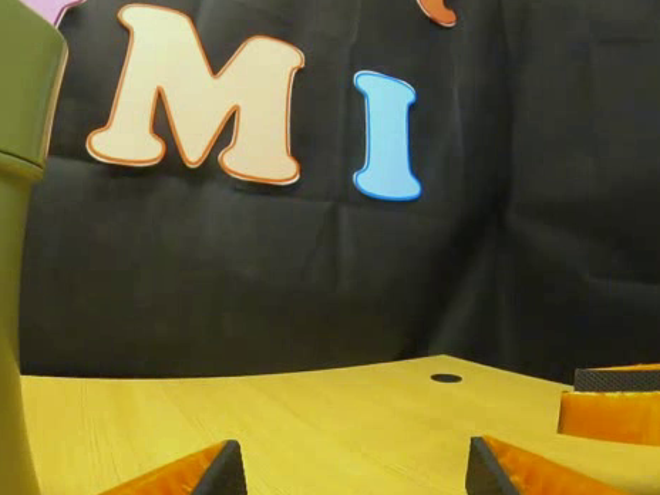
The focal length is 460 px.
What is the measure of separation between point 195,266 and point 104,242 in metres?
0.143

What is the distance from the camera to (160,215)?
0.617m

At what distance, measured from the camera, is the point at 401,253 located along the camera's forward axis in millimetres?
890

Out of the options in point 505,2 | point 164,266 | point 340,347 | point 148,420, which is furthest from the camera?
point 505,2

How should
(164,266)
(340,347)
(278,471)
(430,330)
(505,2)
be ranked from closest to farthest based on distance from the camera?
(278,471), (164,266), (340,347), (430,330), (505,2)

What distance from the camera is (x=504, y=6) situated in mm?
1135

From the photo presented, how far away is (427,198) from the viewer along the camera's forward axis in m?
0.928

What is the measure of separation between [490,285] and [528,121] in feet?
1.598

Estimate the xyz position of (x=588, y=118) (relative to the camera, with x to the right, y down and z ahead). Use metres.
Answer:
(0.617, -0.354, 0.929)

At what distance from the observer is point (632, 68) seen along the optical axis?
852 mm

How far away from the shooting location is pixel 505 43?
1.124m

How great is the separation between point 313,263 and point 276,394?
260mm

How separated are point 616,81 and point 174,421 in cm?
118.9

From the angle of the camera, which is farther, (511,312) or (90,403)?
(511,312)

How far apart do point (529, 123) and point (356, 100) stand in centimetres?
51.1

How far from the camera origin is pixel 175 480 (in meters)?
0.110

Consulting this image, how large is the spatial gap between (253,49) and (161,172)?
29.2cm

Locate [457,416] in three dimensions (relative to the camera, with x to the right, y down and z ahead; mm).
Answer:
(176, 271, 583)

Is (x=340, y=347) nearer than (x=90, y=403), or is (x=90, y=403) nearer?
(x=90, y=403)

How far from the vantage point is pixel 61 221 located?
53.3cm

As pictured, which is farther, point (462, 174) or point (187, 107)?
point (462, 174)

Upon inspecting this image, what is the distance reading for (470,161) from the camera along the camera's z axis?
1.004 metres

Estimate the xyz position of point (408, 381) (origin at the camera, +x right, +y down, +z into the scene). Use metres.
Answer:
(0.135, 0.266, 0.751)
